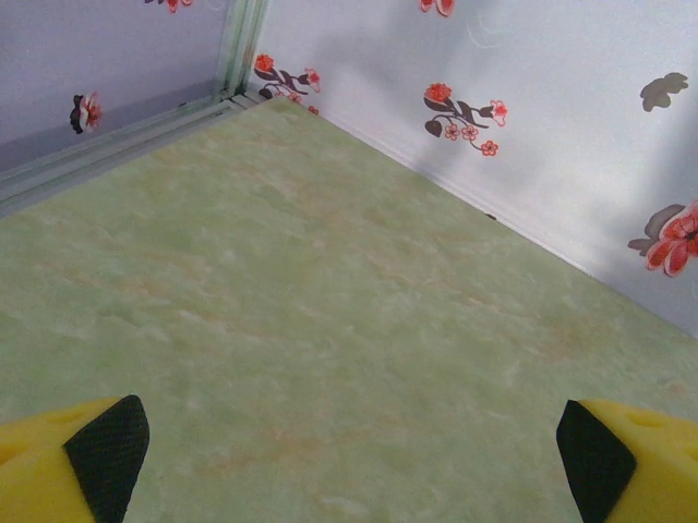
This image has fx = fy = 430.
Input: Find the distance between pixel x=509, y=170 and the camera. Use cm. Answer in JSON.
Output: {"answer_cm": 54.3}
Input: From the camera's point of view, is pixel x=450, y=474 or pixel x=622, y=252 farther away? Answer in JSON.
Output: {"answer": "pixel x=622, y=252"}
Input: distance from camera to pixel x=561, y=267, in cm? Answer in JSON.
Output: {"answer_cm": 55.7}
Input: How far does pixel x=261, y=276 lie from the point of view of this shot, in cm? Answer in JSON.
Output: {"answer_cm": 35.1}
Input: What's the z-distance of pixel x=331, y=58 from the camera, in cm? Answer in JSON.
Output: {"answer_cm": 55.3}
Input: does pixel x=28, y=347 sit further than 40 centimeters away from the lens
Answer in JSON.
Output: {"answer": false}
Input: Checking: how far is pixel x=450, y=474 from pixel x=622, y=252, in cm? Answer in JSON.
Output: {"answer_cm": 40.8}
